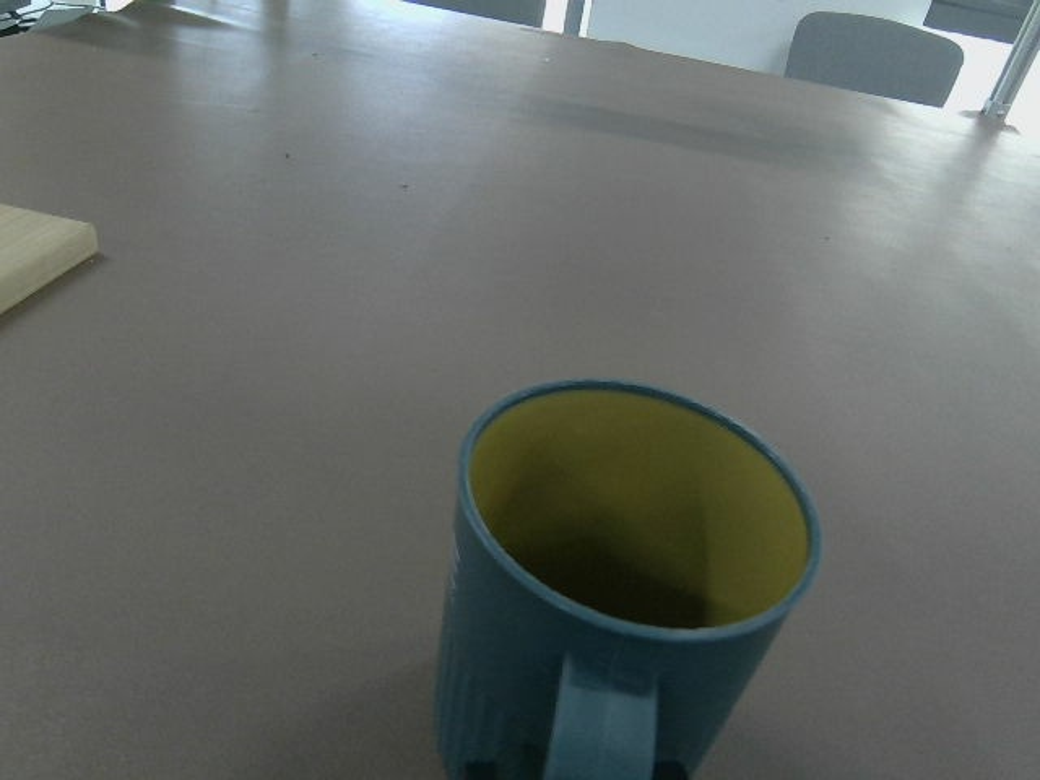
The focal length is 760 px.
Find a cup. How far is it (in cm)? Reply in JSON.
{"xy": [637, 537], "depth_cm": 21.7}
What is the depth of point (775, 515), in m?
0.18
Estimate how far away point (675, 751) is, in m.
0.16
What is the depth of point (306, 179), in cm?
53.6
